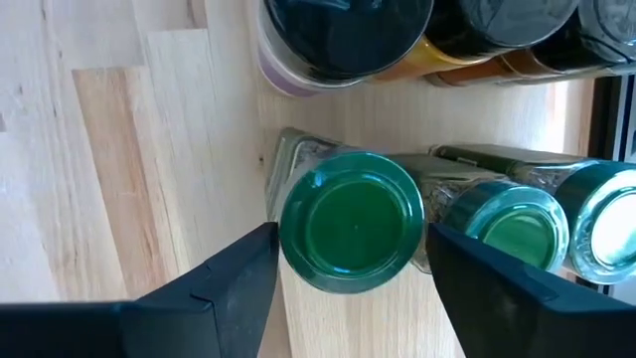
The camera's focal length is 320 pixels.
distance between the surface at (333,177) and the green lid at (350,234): 1.8 cm
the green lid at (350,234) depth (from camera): 9.7 cm
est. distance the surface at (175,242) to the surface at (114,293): 5.9 cm
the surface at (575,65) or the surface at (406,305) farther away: the surface at (406,305)
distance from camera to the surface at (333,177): 9.4 cm
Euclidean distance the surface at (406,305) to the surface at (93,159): 24.1 cm
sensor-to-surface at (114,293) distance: 23.4 cm
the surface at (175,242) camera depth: 23.5 cm
